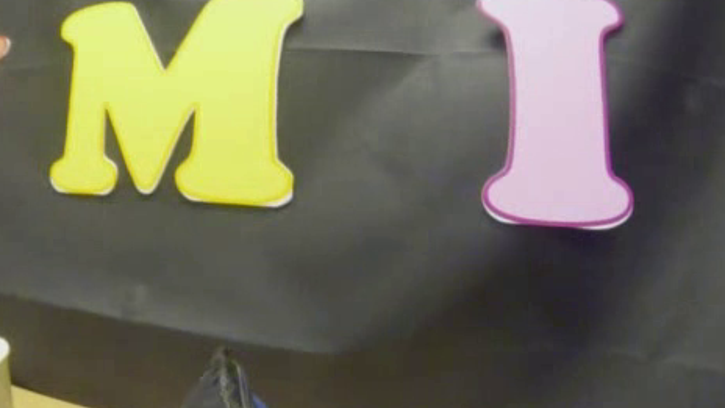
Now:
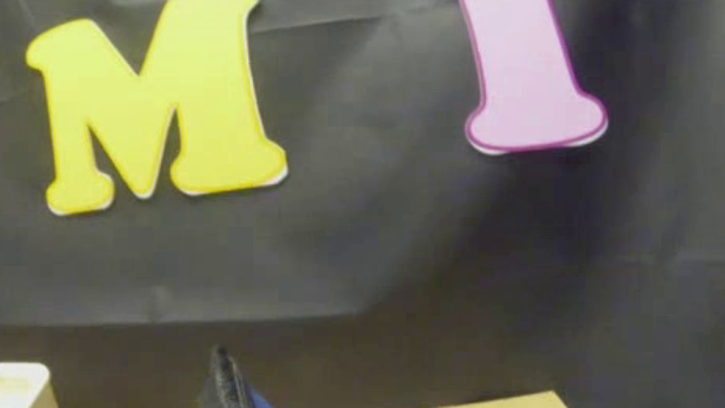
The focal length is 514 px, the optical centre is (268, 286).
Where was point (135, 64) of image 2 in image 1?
[164, 57]
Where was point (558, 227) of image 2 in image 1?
[553, 305]
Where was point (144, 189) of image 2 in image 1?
[146, 185]
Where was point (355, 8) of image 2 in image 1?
[399, 41]
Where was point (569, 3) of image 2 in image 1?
[623, 76]
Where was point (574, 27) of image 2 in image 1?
[622, 102]
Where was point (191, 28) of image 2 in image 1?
[227, 32]
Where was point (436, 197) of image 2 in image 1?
[436, 254]
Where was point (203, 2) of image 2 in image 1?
[246, 6]
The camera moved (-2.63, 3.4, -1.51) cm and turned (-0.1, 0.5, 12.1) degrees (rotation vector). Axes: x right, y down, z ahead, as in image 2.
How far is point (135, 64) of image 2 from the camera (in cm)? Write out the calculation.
Same point in image 1: (164, 57)
Lens distortion: too large to triangulate
Depth ≈ 60.9 cm
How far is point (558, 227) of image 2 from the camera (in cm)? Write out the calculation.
Same point in image 1: (553, 305)
Lens distortion: too large to triangulate
Depth ≈ 51.6 cm
